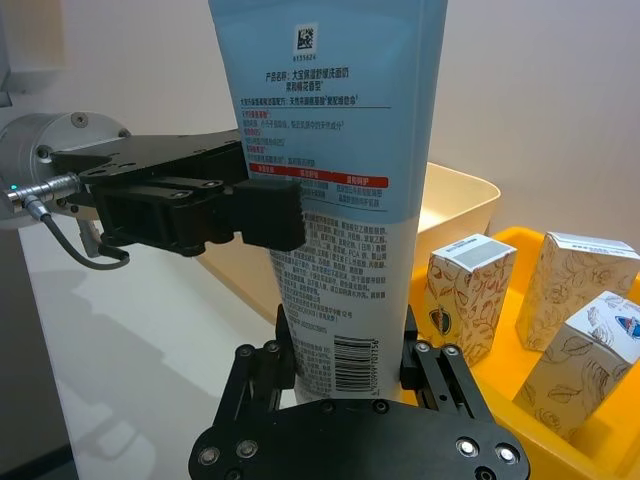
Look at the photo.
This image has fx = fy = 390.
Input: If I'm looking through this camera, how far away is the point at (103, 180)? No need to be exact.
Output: 13 cm
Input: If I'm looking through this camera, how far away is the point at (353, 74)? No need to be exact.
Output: 10 cm
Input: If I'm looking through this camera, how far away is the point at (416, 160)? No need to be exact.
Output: 11 cm
